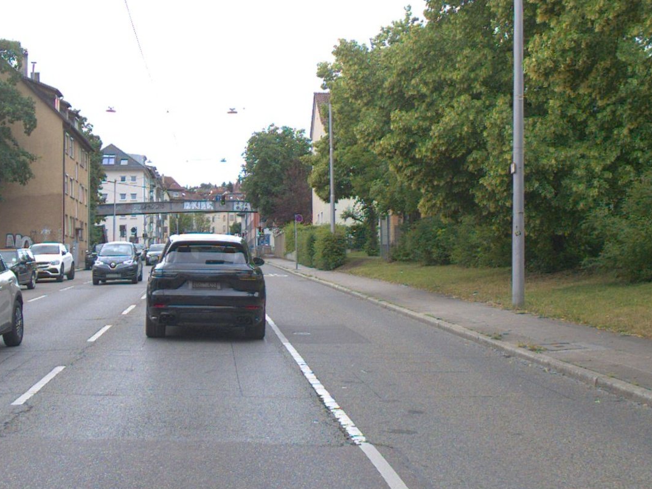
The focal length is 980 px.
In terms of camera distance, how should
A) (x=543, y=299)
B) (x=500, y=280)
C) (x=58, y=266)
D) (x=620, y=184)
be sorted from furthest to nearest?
(x=58, y=266)
(x=500, y=280)
(x=620, y=184)
(x=543, y=299)

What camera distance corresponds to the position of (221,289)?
14818mm

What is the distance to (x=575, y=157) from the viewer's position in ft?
79.6

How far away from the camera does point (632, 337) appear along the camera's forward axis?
1497 cm

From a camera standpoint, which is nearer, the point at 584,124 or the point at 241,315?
the point at 241,315

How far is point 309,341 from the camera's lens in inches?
632

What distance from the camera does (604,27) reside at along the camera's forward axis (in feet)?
49.1

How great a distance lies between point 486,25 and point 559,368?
1816 centimetres

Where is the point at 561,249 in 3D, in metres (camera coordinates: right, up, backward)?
(6.46, -0.13, -27.80)

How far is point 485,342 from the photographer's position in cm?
1589

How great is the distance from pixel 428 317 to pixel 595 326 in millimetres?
4111

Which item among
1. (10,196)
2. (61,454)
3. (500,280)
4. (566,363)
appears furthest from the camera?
(10,196)

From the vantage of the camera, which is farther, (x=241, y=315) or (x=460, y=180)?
(x=460, y=180)

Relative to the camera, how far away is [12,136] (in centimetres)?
6535

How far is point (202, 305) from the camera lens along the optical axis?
49.0 ft

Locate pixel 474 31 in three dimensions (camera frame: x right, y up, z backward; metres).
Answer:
(4.04, 5.55, -27.31)

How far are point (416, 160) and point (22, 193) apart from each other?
47.3m

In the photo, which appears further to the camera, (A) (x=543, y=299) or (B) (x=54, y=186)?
(B) (x=54, y=186)

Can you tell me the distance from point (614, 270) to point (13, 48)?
169ft

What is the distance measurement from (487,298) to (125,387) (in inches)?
568

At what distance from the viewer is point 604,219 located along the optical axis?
2321 centimetres

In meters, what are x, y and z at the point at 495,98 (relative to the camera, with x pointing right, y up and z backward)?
(4.40, 3.62, -26.07)

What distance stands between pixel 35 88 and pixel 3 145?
7267mm
